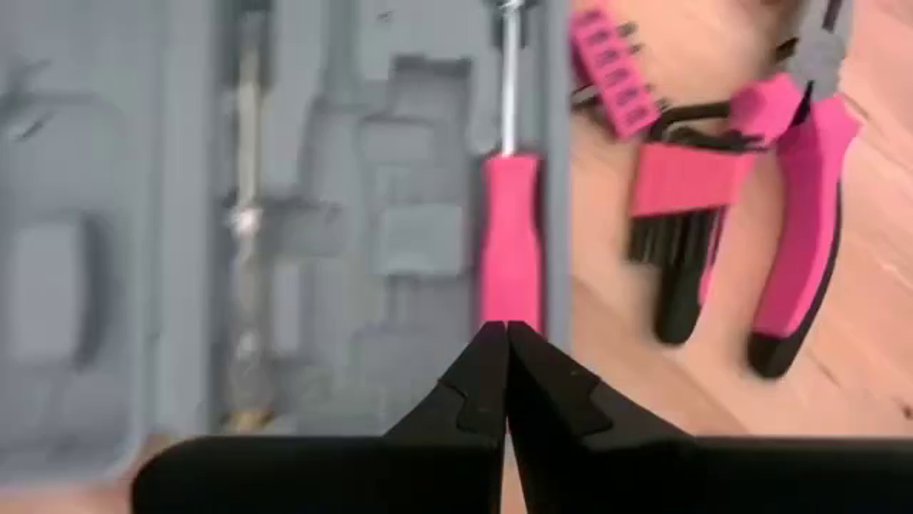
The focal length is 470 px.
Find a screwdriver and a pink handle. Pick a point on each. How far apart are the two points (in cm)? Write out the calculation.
Screwdriver: pixel (508, 286), depth ≈ 15.5 cm
Pink handle: pixel (816, 142), depth ≈ 16.8 cm
Difference in the image plane ≈ 12.5 cm
Depth difference = 16.8 − 15.5 = 1.3 cm
Straight-line distance = √(difference in the image plane² + depth difference²) = √(12.5² + 1.3²) = 12.6 cm
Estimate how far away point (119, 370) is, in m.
0.151
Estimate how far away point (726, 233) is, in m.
0.183
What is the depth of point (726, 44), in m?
0.186
